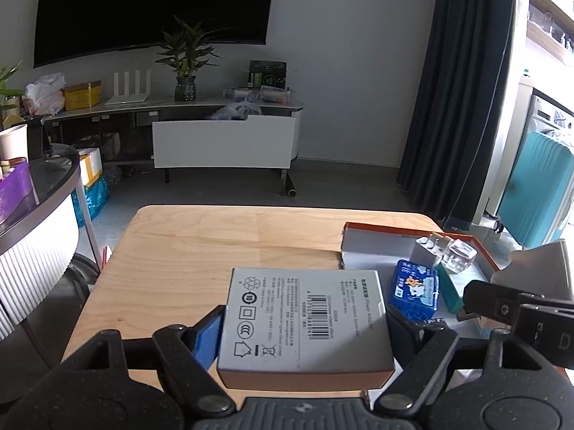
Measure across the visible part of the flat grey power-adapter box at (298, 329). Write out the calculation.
True size ≈ 7.0 cm
Opposite edges: (222, 329), (388, 331)
Size in pixels = √((388 - 222)² + (331 - 329)²) = 166 px
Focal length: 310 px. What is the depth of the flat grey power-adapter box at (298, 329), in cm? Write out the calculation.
Distance = focal length · true size / size in pixels = 310 · 7.0 / 166 = 13.1 cm
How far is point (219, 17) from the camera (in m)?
1.126
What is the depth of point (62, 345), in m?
0.575
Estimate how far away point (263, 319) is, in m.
0.129
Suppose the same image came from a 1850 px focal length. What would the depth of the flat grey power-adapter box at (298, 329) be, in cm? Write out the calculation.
Distance = focal length · true size / size in pixels = 1850 · 7.0 / 166 = 78.0 cm
